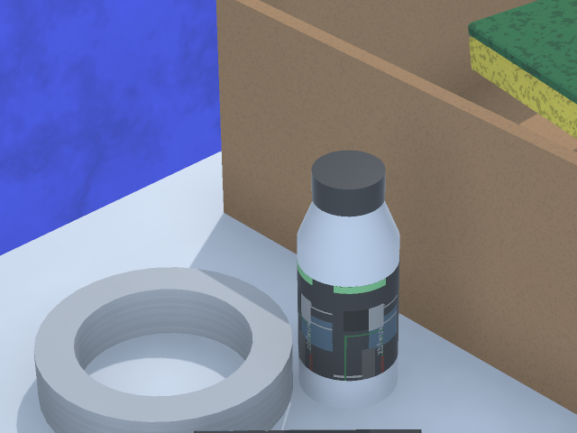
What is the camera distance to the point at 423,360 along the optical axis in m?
0.956

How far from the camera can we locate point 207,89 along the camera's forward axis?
5.077 feet

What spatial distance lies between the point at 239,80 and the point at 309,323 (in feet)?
0.471

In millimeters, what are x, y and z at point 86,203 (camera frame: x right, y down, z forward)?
(-140, -9, 1511)

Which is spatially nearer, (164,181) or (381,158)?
(381,158)

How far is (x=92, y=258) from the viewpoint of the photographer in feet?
3.363

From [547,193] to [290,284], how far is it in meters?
0.166

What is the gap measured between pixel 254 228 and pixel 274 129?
0.063 metres

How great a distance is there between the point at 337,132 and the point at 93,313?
13.3 cm

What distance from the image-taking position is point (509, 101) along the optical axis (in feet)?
3.721

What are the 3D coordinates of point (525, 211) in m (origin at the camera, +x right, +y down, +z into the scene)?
(0.097, -0.002, 0.896)

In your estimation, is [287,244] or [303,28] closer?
[303,28]

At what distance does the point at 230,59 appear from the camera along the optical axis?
3.290 ft

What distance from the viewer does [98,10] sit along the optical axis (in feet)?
4.741

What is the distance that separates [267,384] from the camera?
90.4 centimetres

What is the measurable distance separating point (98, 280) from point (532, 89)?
8.62 inches

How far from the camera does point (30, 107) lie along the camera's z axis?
143.9 centimetres

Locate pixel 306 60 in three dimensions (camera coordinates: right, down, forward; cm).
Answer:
(0.8, -6.8, 96.2)

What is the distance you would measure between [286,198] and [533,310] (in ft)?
0.491

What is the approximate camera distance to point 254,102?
1.002 metres
